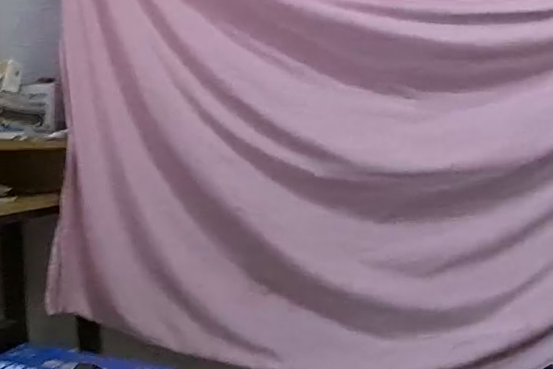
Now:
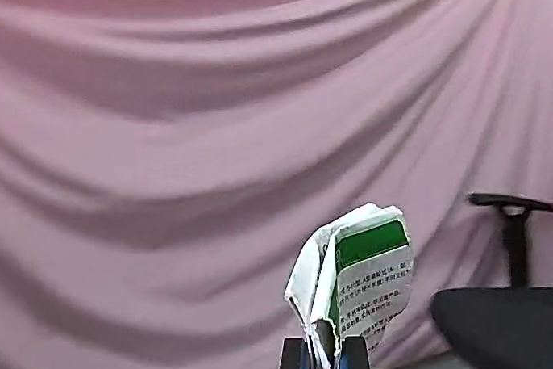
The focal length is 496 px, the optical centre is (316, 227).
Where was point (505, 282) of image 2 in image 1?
out of view
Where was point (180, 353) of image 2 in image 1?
[394, 326]
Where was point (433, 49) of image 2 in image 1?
out of view
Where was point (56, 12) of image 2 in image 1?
out of view
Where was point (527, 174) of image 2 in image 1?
out of view
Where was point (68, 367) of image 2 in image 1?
[276, 327]
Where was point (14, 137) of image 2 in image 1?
[248, 98]
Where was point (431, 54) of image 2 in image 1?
out of view
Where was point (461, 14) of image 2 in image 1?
out of view
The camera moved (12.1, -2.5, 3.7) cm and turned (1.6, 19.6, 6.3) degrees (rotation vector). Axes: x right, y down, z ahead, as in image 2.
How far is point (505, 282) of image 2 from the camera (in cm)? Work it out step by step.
In image 1: out of view, so can't triangulate
Depth by eye ≈ 113.0 cm
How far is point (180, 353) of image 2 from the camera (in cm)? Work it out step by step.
In image 1: (394, 326)
Lens distortion: too large to triangulate
Depth by eye ≈ 101.0 cm
